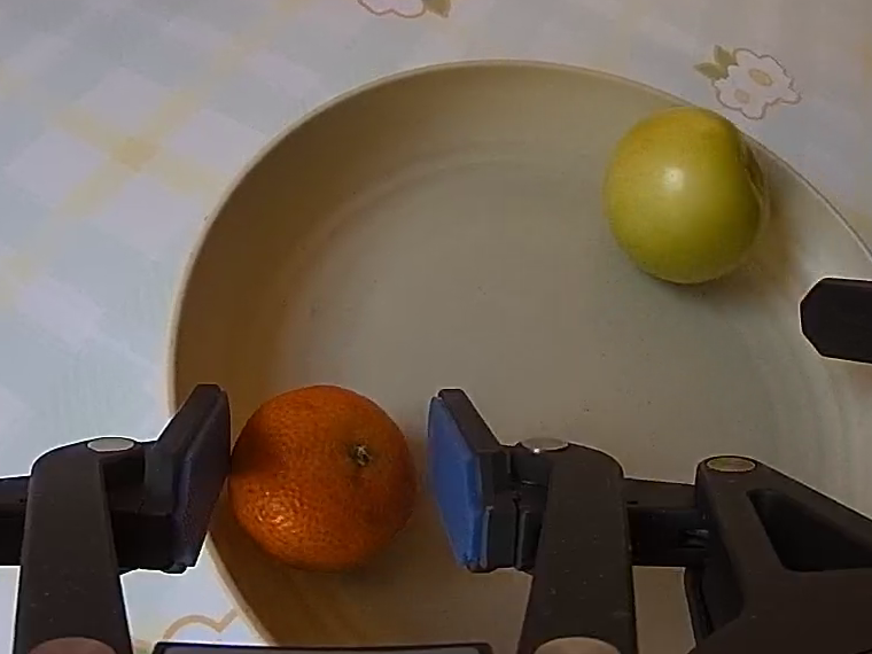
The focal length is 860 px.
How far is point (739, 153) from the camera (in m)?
0.200
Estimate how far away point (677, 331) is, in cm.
21.7
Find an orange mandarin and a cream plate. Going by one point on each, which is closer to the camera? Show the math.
Orange mandarin: at (312, 483), depth ≈ 15.2 cm
Cream plate: at (456, 254), depth ≈ 22.6 cm
Depths: 15.2 < 22.6
Answer: orange mandarin
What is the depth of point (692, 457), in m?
0.194
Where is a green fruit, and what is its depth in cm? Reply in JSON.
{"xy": [685, 195], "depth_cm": 19.9}
